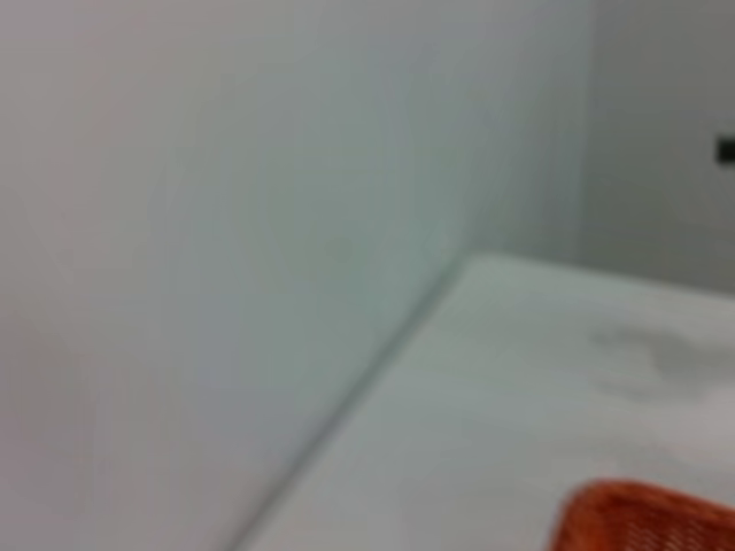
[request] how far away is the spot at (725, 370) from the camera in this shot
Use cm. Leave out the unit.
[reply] 68.4
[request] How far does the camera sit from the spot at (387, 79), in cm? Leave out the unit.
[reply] 60.5
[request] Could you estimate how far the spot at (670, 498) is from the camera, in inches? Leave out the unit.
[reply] 15.6
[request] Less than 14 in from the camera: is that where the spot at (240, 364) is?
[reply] no
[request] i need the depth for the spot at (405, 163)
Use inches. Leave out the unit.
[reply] 26.3
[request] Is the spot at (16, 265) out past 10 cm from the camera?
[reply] yes
